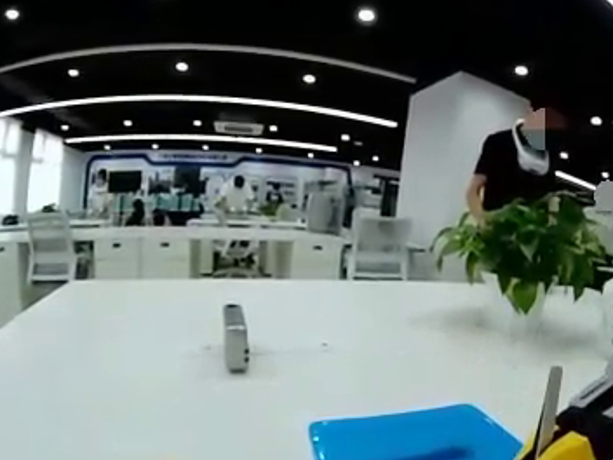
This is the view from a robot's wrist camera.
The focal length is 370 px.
The actual distance between the surface at x=549, y=394 and the surface at x=512, y=86 is close to 396.1 centimeters.
The actual distance between the surface at x=262, y=49 and the surface at x=188, y=359 is close to 376.6 centimeters.
The actual distance between the surface at x=302, y=333 and the surface at x=260, y=112 is close to 514.8 centimeters.
